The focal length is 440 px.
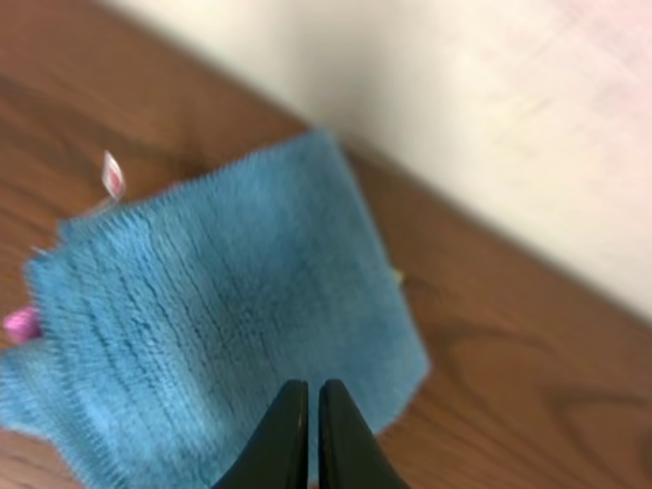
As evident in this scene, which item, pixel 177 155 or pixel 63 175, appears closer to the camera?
pixel 63 175

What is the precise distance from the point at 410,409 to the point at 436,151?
0.192 metres

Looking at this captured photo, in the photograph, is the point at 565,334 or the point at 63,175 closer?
the point at 63,175

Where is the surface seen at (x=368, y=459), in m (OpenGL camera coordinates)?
(0.006, -0.030, -0.061)

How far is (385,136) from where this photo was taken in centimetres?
34.2

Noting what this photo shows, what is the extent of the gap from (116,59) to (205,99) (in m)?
0.064

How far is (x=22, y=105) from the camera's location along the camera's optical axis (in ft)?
0.862

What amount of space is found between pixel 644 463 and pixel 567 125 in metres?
0.281

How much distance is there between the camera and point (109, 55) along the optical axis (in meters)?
0.290

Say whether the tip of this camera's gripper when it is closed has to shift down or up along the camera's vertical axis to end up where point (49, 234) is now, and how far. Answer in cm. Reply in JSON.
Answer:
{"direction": "up", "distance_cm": 4.0}

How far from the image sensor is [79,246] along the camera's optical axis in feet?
0.514

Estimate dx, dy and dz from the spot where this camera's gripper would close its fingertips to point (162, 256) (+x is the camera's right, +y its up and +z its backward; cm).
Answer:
(-5.7, 3.0, -6.9)

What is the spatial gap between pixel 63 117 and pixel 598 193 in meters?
0.375

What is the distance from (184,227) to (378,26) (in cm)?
18.9

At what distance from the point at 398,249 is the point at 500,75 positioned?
0.134m

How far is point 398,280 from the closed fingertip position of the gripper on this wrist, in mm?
237

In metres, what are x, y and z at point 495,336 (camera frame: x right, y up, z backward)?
(0.129, -0.070, -0.342)

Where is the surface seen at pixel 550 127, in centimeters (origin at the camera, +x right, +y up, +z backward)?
(15.1, 7.9, -30.2)

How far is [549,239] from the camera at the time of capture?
1.250 ft

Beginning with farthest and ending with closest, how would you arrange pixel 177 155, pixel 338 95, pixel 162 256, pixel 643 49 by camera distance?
1. pixel 338 95
2. pixel 177 155
3. pixel 643 49
4. pixel 162 256

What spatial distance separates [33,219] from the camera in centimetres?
24.9

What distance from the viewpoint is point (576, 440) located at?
344 millimetres

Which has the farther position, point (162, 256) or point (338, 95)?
point (338, 95)

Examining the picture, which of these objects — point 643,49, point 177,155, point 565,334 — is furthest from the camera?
point 565,334

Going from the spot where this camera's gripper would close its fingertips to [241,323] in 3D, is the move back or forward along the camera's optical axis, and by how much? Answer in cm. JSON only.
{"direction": "forward", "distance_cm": 7.9}

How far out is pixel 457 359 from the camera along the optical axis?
0.326 m

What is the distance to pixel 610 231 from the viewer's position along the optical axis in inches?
14.18
